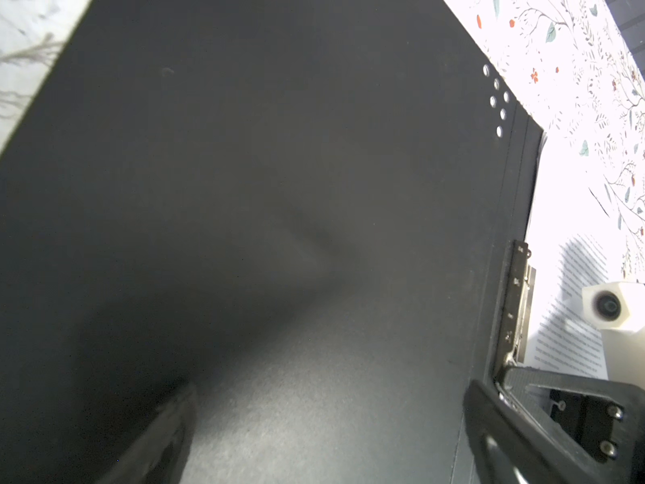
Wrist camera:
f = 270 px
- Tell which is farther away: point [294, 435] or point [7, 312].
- Point [294, 435] is the more distant one.
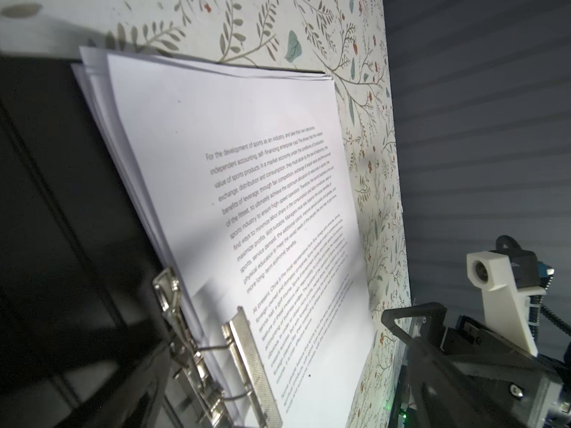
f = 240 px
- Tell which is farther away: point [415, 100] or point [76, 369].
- Point [415, 100] is the more distant one.
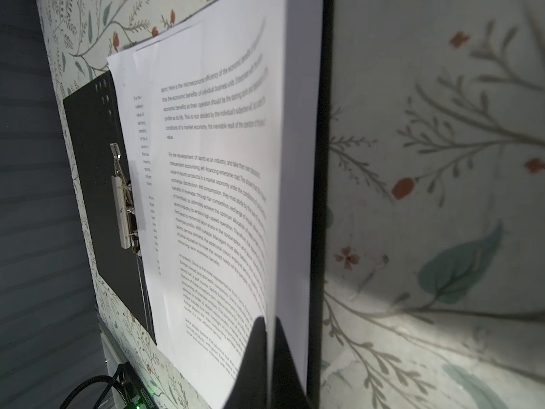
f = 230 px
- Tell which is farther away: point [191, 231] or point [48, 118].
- Point [48, 118] is the more distant one.
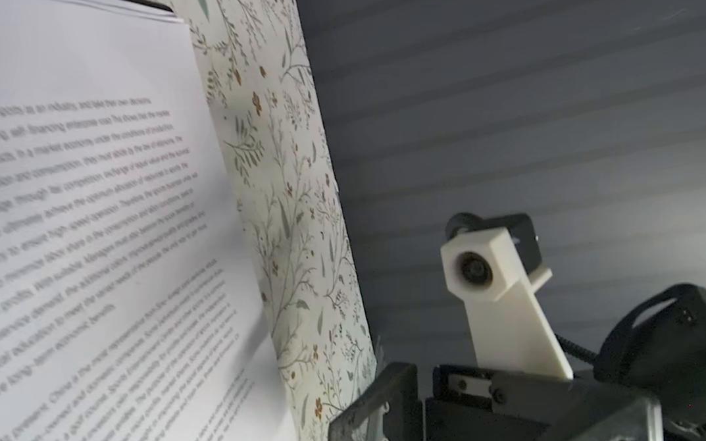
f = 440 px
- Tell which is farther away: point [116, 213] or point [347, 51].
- Point [347, 51] is the more distant one.
